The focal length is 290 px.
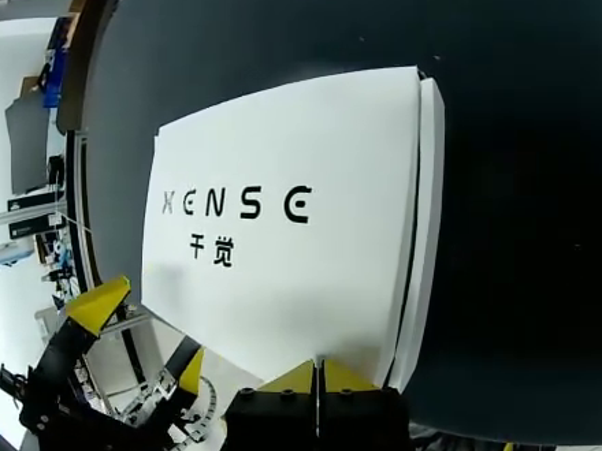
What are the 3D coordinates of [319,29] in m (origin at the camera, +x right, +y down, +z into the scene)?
(0.009, -0.128, 0.155)

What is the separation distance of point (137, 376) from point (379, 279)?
3.93 metres

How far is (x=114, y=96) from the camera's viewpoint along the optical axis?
0.40 m

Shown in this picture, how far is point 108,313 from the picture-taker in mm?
130

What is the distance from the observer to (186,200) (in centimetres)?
15.9

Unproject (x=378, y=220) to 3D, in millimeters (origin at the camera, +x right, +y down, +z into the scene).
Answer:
(25, -2, 93)

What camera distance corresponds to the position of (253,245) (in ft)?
0.41

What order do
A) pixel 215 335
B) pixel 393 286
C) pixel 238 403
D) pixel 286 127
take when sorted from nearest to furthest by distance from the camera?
1. pixel 238 403
2. pixel 393 286
3. pixel 286 127
4. pixel 215 335

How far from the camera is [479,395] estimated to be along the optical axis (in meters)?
0.11

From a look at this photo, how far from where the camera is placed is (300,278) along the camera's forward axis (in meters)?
0.11

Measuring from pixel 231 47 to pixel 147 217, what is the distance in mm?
154

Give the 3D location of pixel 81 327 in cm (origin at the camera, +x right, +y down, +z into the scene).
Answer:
(-12.1, 5.0, 11.6)

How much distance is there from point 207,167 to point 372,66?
10.5 centimetres

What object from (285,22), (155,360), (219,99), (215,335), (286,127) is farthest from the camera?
(155,360)

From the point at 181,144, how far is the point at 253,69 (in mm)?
79

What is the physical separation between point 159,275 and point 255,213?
103 mm

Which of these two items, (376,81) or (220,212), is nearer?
(376,81)

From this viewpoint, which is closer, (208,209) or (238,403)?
(238,403)

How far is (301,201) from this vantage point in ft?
0.36

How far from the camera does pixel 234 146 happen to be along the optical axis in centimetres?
13.5

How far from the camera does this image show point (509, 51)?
9.3 cm

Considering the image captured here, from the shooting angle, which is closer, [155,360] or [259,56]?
[259,56]

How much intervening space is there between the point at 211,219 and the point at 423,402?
0.16 meters
